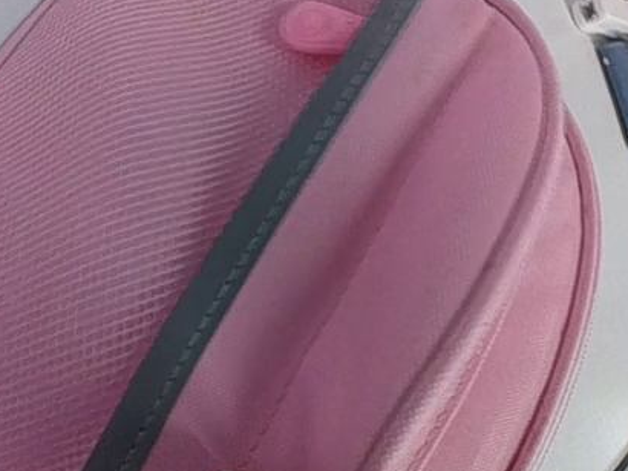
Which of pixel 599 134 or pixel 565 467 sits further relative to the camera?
pixel 599 134

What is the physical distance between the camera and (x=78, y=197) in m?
0.138

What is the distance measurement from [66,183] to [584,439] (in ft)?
1.381

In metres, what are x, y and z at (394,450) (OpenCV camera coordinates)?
(0.013, 0.035, 0.079)

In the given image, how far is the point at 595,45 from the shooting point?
0.424 m

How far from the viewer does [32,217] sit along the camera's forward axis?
13.3 centimetres

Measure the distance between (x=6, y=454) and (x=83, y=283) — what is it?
56 mm

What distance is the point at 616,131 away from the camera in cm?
42.4

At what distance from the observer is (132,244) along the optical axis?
0.464 ft

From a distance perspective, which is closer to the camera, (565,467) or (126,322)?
(126,322)

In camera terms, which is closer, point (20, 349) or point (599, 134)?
point (20, 349)

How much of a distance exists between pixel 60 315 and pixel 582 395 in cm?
39.0

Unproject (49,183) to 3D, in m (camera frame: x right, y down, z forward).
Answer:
(-0.075, -0.015, 0.136)

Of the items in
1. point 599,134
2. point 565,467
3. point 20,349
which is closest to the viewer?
point 20,349

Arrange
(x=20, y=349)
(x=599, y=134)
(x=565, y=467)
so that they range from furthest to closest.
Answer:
(x=599, y=134), (x=565, y=467), (x=20, y=349)

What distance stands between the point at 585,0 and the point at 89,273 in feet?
1.536

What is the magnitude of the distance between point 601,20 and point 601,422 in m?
0.354

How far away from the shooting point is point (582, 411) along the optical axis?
37.2 cm

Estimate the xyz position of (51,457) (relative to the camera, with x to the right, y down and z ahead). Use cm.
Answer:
(-7.4, 6.3, 12.5)

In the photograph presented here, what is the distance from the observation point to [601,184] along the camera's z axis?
40.2cm

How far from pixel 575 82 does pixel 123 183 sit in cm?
39.8

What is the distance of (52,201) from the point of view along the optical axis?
0.136 metres

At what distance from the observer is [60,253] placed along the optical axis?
5.31 inches
